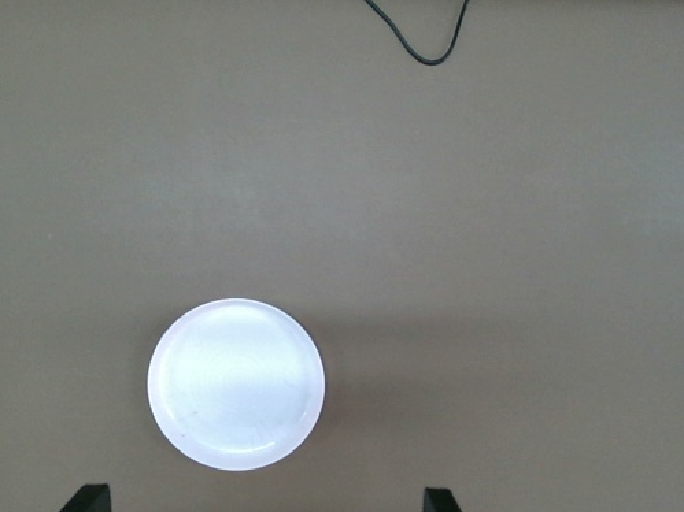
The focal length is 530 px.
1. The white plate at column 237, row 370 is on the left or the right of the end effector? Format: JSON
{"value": "left"}
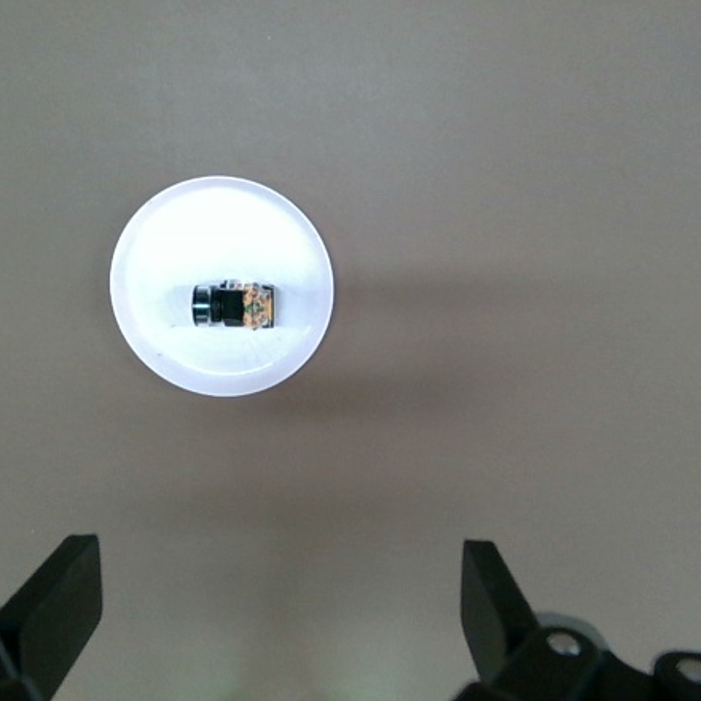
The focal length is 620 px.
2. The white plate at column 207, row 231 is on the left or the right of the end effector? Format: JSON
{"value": "left"}
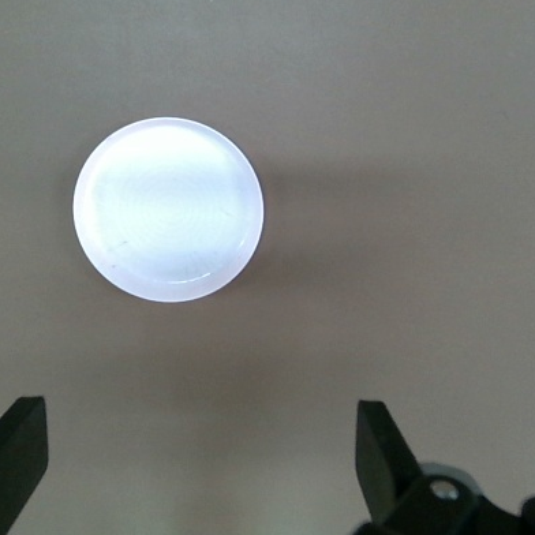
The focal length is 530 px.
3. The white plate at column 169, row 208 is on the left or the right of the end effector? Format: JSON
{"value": "left"}
